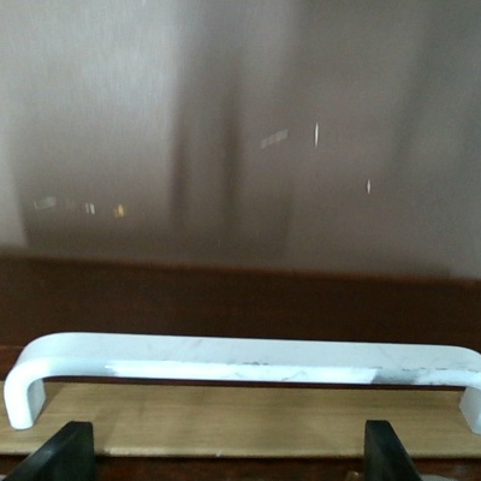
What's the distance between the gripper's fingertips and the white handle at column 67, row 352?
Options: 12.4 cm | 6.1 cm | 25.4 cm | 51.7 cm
6.1 cm
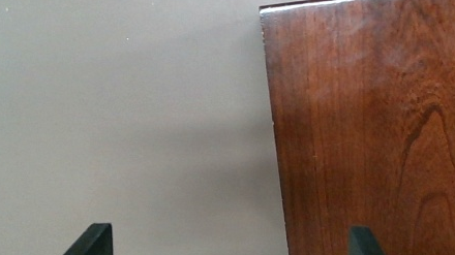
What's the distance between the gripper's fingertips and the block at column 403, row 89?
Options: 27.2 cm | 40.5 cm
27.2 cm
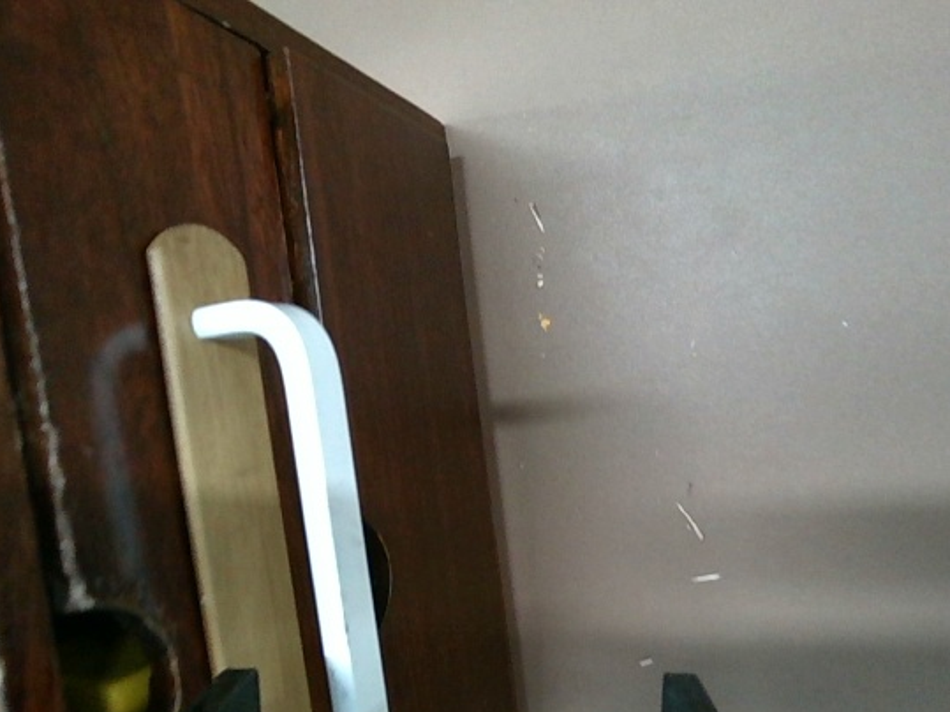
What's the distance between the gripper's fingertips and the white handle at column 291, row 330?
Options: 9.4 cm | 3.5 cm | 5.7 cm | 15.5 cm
9.4 cm
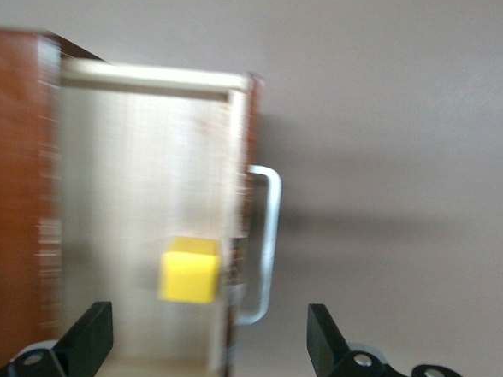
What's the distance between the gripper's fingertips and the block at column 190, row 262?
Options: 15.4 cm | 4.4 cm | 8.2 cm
15.4 cm
